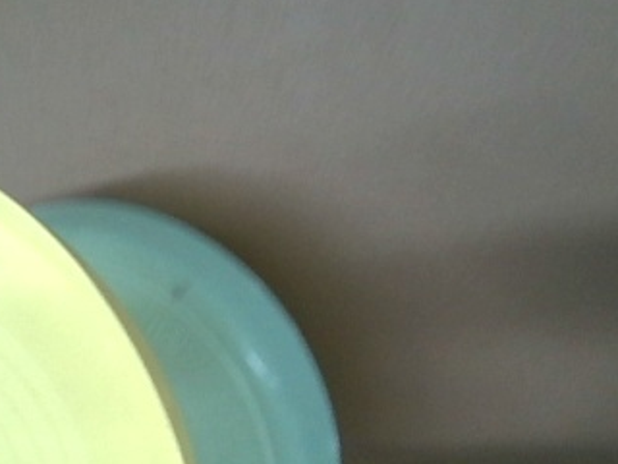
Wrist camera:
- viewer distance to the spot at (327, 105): 237 mm
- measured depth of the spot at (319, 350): 248 mm
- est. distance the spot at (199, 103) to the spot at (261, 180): 33 mm
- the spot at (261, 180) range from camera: 246 mm
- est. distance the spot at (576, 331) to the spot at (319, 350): 80 mm
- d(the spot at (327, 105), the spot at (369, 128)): 15 mm
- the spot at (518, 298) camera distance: 228 mm
